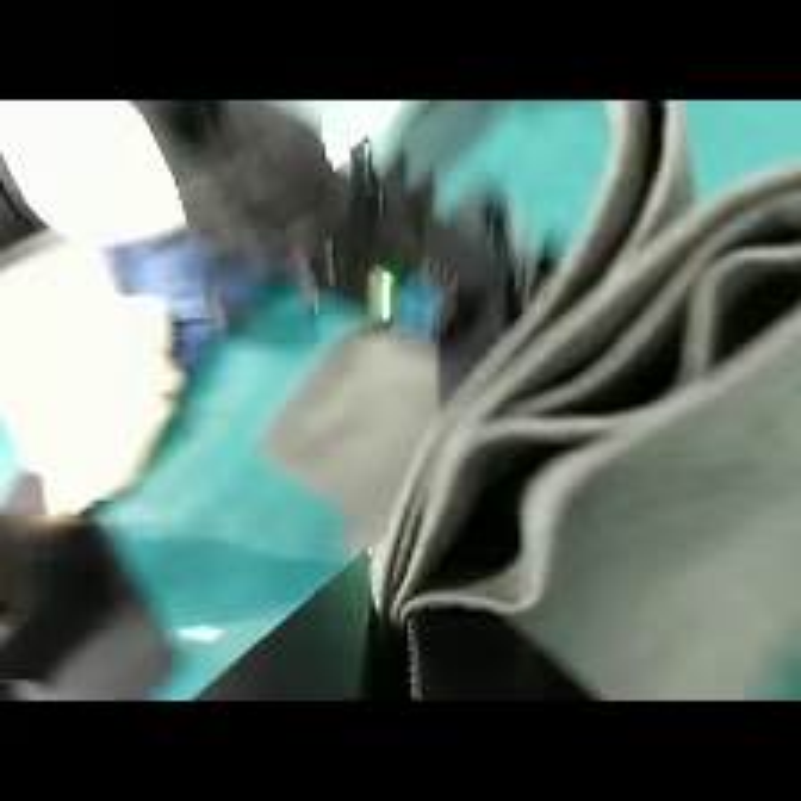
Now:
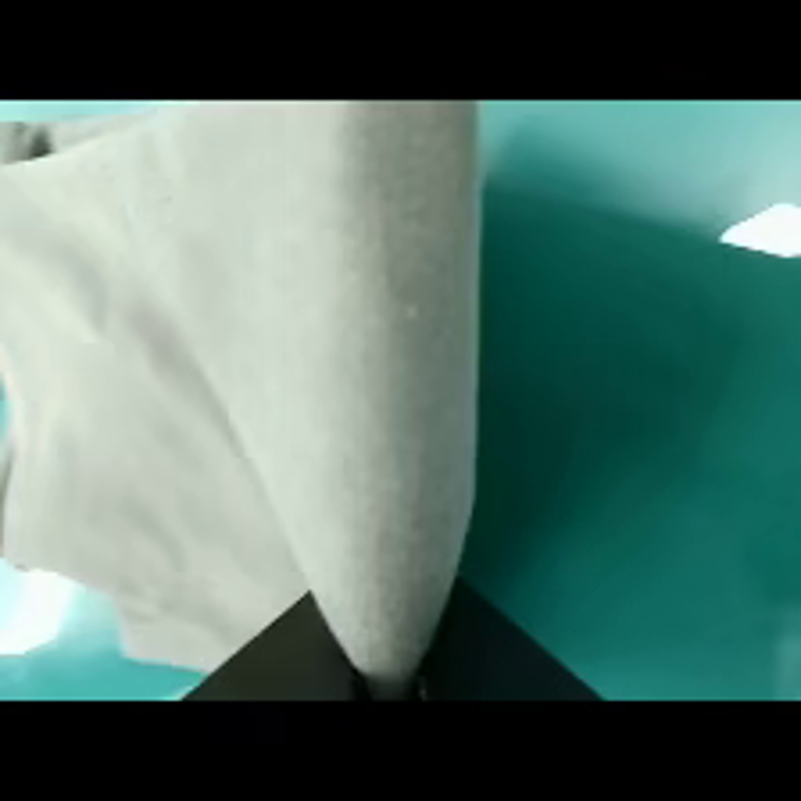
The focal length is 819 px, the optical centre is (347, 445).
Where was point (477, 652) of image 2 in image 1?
on the gripper
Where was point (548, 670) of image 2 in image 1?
on the gripper
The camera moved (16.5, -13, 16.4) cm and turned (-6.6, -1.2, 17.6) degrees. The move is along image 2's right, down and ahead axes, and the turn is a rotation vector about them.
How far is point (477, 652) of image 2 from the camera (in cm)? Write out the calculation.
Match in image 1: it moves with the camera, so can't triangulate
Estimated depth ≈ 12.0 cm
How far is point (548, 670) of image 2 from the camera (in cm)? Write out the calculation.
Match in image 1: it moves with the camera, so can't triangulate
Estimated depth ≈ 11.5 cm
